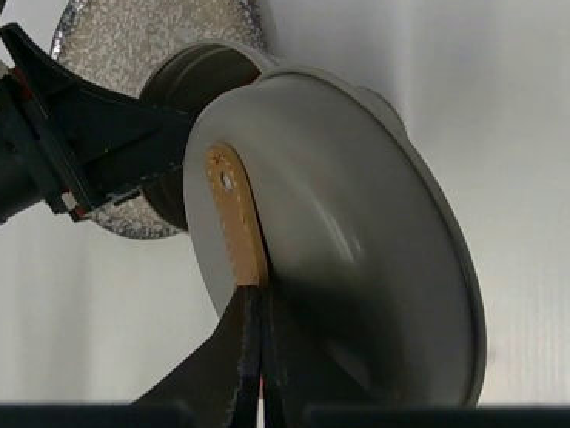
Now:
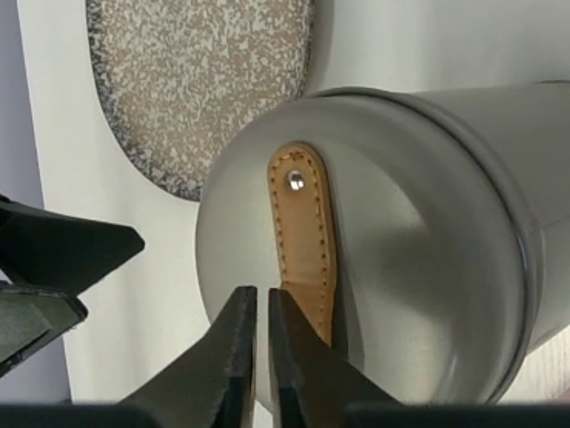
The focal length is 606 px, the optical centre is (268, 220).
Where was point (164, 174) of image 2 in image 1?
[109, 217]
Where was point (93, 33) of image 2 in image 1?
hidden
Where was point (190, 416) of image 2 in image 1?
on the gripper
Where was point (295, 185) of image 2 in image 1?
moved
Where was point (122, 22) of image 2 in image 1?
hidden
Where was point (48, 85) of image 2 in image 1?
out of view
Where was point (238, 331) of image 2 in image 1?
on the gripper
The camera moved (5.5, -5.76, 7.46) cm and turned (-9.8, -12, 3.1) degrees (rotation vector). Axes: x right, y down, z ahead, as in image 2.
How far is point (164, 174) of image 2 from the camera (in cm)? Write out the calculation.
Same point in image 1: (109, 217)
Lens distortion: small
Without the rotation = (109, 217) rotated by (9.8, 12, -3.1) degrees = (236, 119)
Disparity in x = 236 − 164 = 72 px
Pixels from centre = 236 − 268 = -32 px
Depth = (focal length × move right − pixels from centre × move ahead) / disparity = (606 × 5.5 − (-32) × 7.46) / 72 = (3333 − (-238.72)) / 72 = 3571.72 / 72 = 49.6 cm
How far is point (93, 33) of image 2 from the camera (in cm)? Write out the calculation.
Same point in image 1: hidden, so can't triangulate
Estimated depth ≈ 53.8 cm
